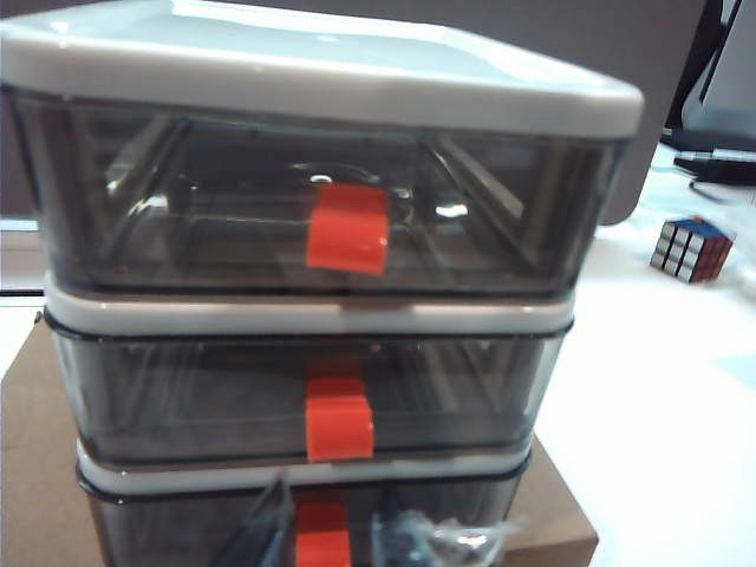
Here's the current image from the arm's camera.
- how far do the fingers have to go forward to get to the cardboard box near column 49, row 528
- Approximately 0.06 m
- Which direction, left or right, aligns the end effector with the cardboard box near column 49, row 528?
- Left
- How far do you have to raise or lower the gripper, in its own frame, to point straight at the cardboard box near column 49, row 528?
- 0.09 m down
